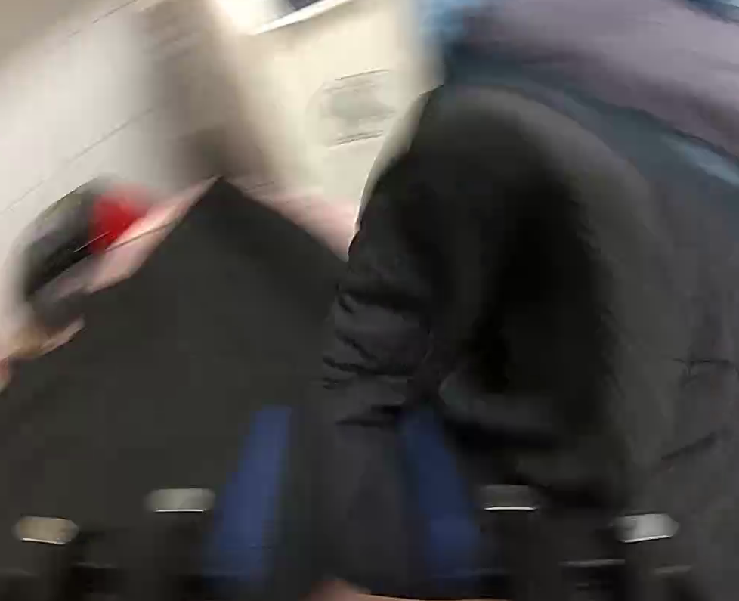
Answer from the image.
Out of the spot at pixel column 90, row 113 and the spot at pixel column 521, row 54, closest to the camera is the spot at pixel column 521, row 54.
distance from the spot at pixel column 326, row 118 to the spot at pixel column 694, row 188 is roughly 74.7cm
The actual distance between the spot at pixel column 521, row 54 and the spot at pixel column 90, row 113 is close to 117.2cm.
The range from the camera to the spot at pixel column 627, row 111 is 74.3cm.
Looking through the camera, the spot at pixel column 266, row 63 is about 75.1cm away.
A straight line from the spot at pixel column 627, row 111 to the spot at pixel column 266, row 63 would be 69.3cm long.
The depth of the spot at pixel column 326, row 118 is 89.0cm.
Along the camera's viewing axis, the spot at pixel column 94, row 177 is 122.2cm out.
